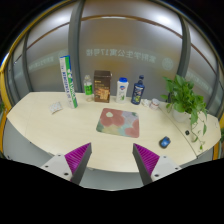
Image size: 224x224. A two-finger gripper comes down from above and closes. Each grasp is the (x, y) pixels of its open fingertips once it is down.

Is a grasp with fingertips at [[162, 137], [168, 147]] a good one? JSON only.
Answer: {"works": true}

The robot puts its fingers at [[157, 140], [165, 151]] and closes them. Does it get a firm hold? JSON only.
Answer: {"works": false, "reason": "slips"}

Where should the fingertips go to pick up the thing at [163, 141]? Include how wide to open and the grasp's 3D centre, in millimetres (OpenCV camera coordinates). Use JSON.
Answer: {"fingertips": [[160, 138], [168, 148]], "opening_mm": 86, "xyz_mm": [315, 190, 435]}

